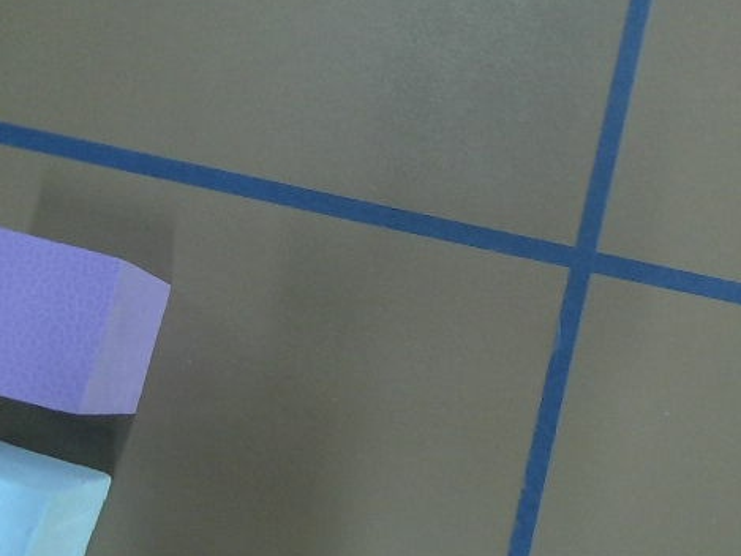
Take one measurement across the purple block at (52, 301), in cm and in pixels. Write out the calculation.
Physical span ≈ 6.0 cm
Edges: (26, 403), (67, 245)
Span in the image = √((67 - 26)² + (403 - 245)²) = 163 px
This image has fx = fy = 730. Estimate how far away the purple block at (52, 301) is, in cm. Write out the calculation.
Depth = focal length × physical span / span in the image = 730 × 6.0 / 163 = 26.9 cm
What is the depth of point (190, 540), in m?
0.328
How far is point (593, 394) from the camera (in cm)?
33.9
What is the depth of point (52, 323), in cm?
27.1
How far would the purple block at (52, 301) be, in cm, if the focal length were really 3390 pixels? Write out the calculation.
Depth = focal length × physical span / span in the image = 3390 × 6.0 / 163 = 124.8 cm
